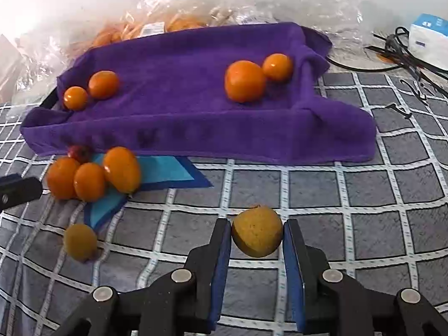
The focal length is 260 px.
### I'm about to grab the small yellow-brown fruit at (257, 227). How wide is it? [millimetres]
Around 23 mm

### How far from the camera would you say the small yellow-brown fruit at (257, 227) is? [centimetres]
Around 11 cm

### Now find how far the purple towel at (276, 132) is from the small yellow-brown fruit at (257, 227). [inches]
Around 4 in

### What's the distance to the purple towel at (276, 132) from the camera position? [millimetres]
Around 192 mm

